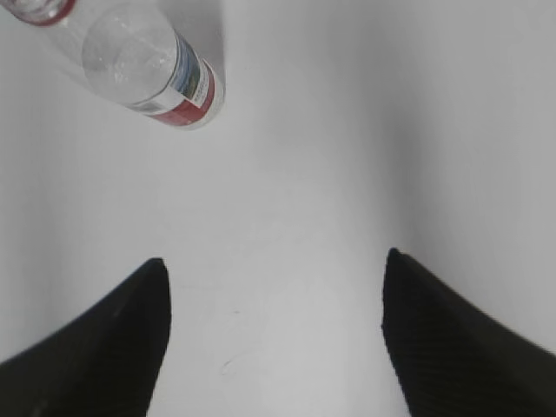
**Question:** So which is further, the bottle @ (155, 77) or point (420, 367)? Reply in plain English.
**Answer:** Ranking the bottle @ (155, 77) and point (420, 367) by depth, the farther comes out as the bottle @ (155, 77).

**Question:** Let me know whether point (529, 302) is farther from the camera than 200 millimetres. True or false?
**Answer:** True.

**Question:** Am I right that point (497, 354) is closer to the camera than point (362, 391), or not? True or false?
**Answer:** True.

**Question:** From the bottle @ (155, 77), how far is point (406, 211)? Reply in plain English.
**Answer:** As the crow flies, the bottle @ (155, 77) to point (406, 211) is 233 millimetres.

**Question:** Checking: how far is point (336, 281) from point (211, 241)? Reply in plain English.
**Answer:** The estimated distance from point (211, 241) to point (336, 281) is 119 millimetres.

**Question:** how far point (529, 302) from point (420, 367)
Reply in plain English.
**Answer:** Point (420, 367) lies at a distance from point (529, 302) of about 323 millimetres.

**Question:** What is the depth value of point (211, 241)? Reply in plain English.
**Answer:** Relative to the camera, point (211, 241) sits at a depth of 391 millimetres.

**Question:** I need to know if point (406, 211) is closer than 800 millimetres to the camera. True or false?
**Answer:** True.

